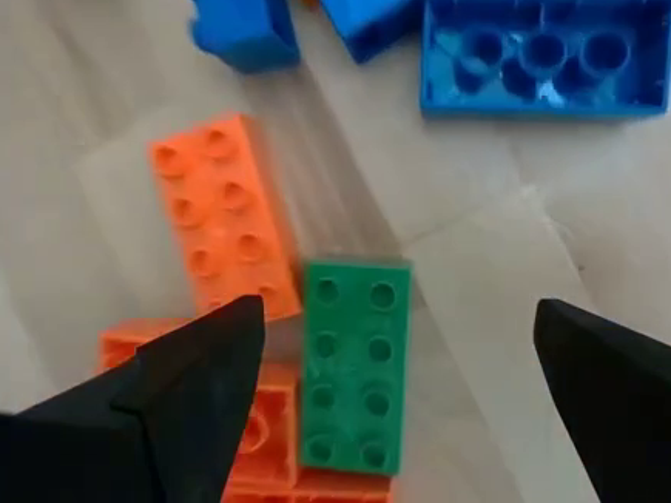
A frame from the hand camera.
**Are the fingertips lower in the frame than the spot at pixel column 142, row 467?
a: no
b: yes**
a

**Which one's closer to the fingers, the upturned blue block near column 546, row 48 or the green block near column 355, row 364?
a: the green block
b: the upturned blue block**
a

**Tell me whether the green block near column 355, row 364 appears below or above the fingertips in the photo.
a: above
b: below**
b

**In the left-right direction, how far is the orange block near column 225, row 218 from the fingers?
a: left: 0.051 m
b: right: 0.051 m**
a

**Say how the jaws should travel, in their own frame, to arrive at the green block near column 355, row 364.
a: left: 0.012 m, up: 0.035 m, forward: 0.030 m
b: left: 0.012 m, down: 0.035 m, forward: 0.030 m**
b

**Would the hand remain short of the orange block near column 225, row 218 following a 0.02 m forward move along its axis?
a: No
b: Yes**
b

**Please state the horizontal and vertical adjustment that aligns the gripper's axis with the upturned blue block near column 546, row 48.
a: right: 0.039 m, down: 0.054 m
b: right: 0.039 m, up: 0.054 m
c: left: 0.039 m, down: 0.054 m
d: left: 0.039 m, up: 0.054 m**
b

